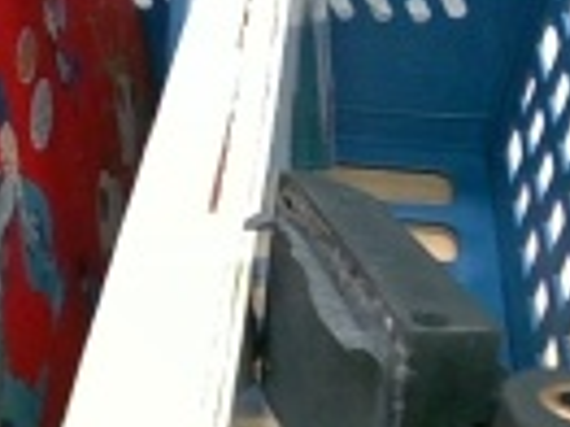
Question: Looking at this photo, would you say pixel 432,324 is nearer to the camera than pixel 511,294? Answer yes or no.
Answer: yes

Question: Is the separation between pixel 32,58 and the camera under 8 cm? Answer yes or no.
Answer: no

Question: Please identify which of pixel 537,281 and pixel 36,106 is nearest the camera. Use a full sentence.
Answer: Comparing pixel 537,281 with pixel 36,106, the nearer to the camera is pixel 36,106.

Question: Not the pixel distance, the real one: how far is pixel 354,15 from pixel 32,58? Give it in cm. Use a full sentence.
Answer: The vector from pixel 354,15 to pixel 32,58 has a length of 14.7 cm.

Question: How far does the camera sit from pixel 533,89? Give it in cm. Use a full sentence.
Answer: Pixel 533,89 is at a depth of 28.1 cm.

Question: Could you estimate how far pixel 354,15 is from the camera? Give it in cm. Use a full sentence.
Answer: The camera sees pixel 354,15 at a depth of 29.3 cm.

